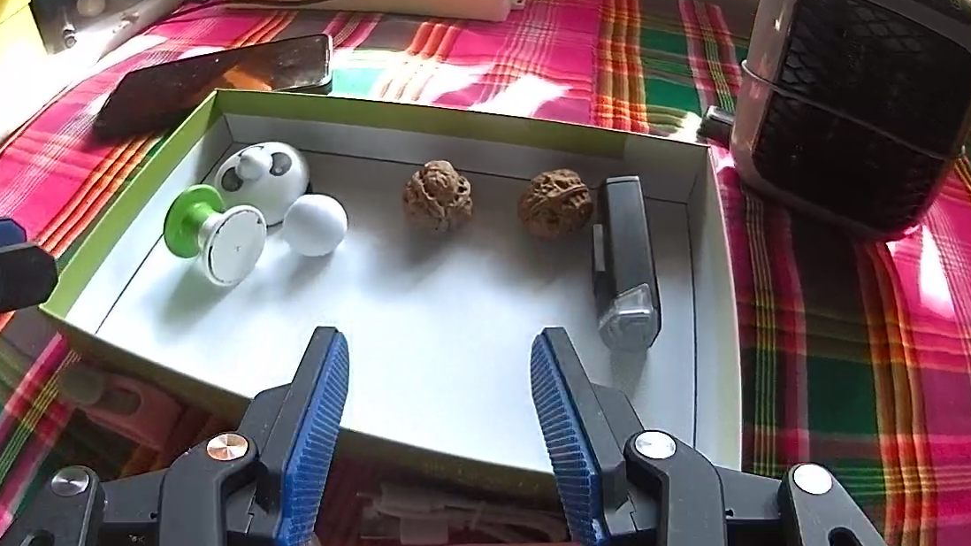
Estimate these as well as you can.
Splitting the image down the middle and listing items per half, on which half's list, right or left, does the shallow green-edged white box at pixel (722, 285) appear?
right

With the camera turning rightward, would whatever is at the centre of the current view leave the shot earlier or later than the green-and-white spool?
later

